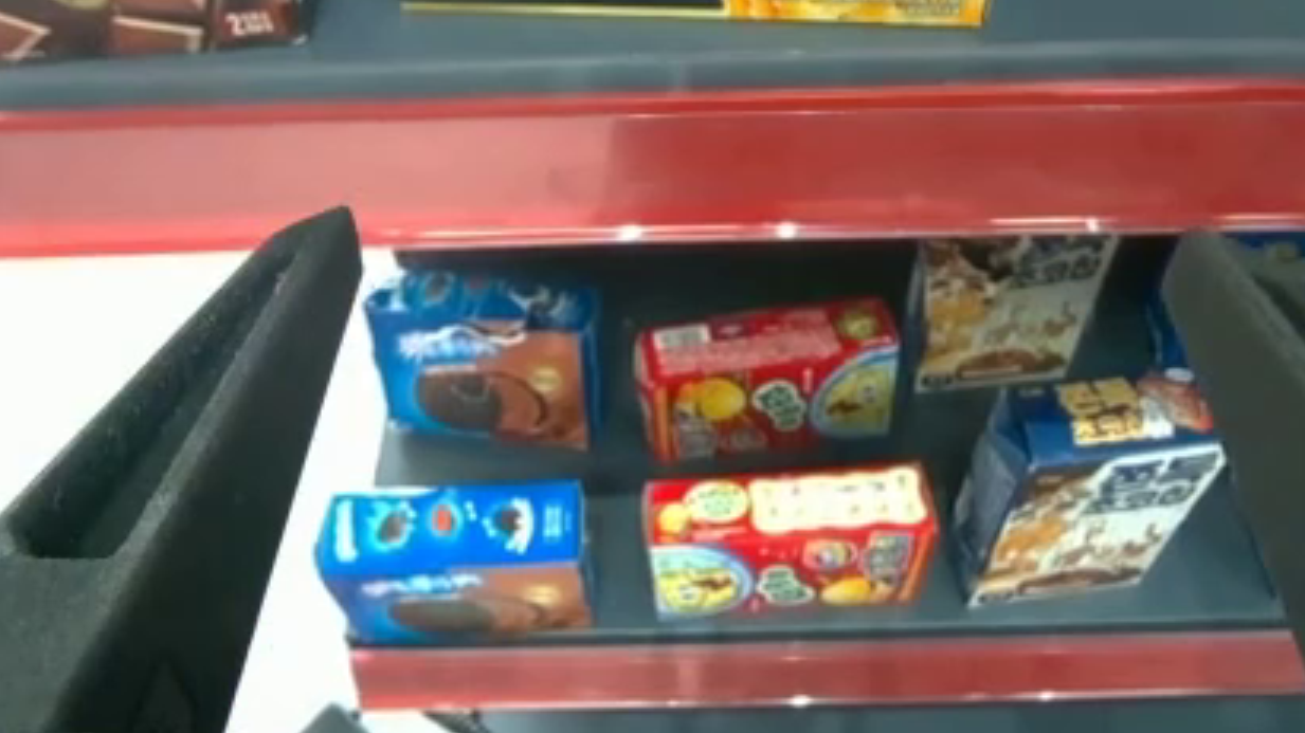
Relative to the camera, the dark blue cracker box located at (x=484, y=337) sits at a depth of 0.586m.
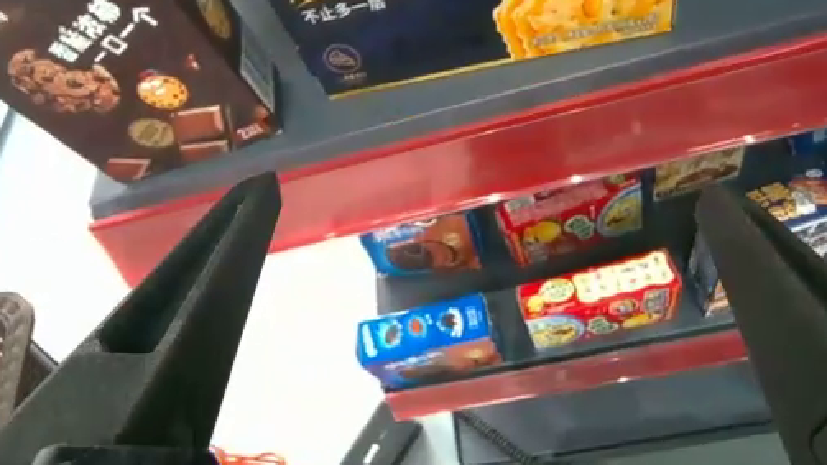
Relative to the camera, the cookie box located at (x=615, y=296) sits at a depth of 0.492m.
